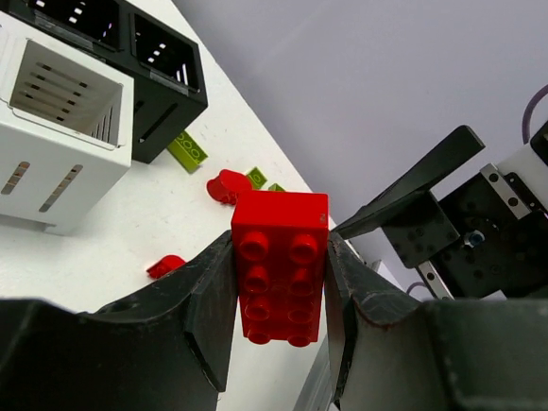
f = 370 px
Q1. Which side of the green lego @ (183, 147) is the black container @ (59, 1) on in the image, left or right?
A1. left

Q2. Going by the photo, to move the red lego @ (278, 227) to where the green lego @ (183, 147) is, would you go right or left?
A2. left

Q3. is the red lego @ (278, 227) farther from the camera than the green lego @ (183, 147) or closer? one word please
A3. closer

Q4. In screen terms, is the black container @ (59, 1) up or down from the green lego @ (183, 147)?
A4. up

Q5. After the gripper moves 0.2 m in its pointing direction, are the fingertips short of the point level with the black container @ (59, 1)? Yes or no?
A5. yes

